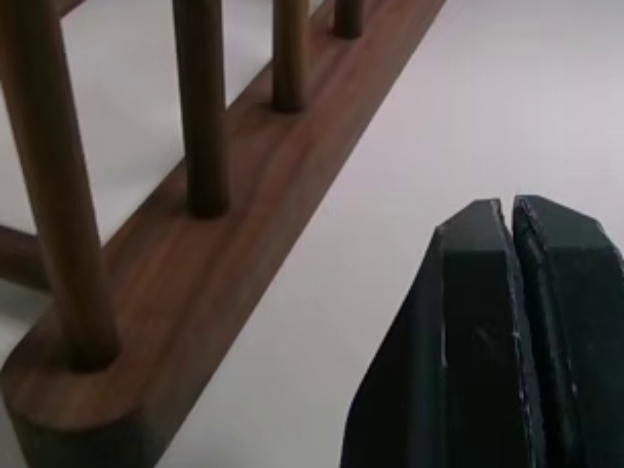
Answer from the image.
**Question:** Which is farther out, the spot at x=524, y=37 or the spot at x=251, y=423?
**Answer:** The spot at x=524, y=37.

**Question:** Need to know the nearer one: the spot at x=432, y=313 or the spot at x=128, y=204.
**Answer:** The spot at x=432, y=313.

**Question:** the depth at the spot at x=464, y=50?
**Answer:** 25.1cm.

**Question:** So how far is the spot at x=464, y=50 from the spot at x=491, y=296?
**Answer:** 19.0cm.

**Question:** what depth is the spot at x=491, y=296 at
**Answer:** 7.4cm.

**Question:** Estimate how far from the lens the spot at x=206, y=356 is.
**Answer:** 15.6cm.

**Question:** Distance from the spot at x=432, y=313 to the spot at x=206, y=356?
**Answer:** 8.8cm.

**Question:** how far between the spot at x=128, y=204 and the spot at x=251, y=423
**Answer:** 6.6cm.

